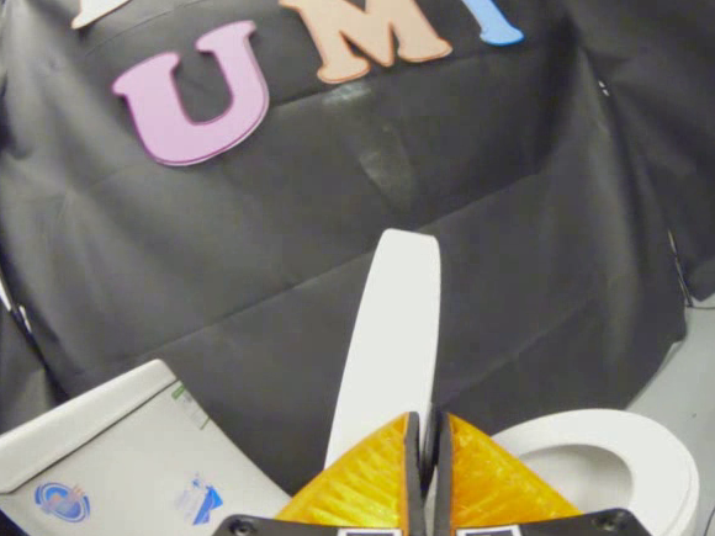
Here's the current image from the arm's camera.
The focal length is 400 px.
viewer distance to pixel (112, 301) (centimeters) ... 62.0
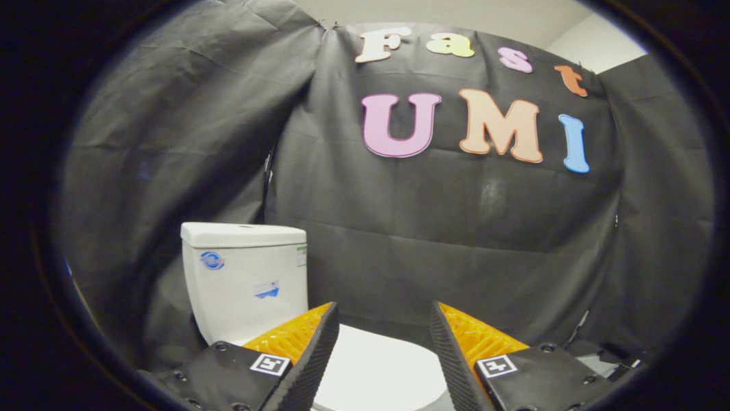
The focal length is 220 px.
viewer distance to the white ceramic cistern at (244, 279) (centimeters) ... 42.7
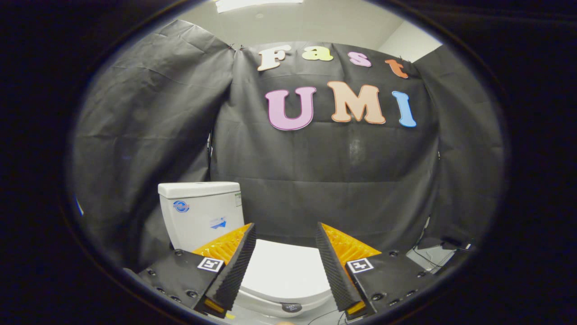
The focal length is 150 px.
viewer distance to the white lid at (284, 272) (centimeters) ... 31.7
